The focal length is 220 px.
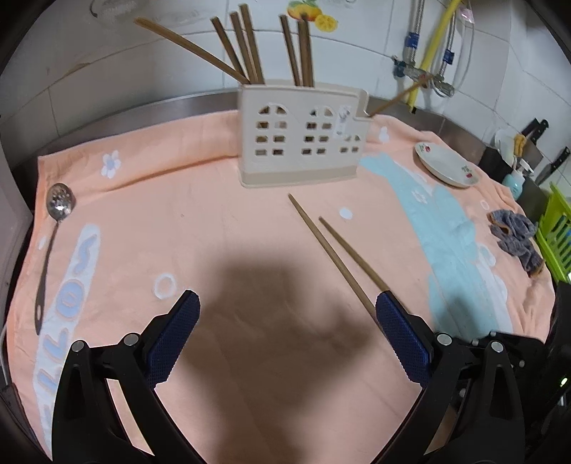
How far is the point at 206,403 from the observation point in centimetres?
12.0

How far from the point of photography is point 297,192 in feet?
0.991

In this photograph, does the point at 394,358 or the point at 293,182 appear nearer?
the point at 394,358

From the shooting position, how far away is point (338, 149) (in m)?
0.294

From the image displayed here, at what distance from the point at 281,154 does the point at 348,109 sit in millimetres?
108

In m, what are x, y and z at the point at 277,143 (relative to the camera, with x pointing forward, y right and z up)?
(0.262, -0.012, 0.110)

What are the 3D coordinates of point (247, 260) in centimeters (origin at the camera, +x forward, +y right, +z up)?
(21.7, -4.0, -3.0)

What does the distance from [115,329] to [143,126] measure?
0.291 meters

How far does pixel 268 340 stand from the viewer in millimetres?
164

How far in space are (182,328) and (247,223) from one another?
175 millimetres

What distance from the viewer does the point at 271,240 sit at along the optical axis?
0.782 ft

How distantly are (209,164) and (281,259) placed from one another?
0.695 feet

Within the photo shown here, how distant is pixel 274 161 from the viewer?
0.281 meters

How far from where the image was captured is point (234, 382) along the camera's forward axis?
136 mm

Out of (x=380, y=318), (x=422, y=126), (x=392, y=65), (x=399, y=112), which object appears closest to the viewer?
(x=380, y=318)

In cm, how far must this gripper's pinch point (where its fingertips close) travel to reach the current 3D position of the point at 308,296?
7.4

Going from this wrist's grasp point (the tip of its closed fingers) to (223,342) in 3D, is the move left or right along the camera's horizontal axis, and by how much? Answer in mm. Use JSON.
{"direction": "left", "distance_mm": 52}

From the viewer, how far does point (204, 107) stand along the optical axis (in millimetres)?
287

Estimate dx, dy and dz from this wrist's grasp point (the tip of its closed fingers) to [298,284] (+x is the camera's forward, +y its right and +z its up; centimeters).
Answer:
(7.4, 1.1, -1.6)

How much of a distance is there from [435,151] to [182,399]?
0.683 meters

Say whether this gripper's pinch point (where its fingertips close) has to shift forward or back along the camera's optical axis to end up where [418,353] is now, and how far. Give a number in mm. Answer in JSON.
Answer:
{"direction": "back", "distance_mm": 68}

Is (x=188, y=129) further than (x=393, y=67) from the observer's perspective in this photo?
No

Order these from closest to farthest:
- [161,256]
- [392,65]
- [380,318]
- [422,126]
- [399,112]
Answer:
[380,318] → [161,256] → [392,65] → [399,112] → [422,126]

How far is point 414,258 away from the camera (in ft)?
0.791

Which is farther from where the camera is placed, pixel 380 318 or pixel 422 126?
pixel 422 126

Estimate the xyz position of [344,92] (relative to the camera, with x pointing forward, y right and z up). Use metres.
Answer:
(0.225, 0.070, 0.170)

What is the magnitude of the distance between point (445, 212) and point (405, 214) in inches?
4.11
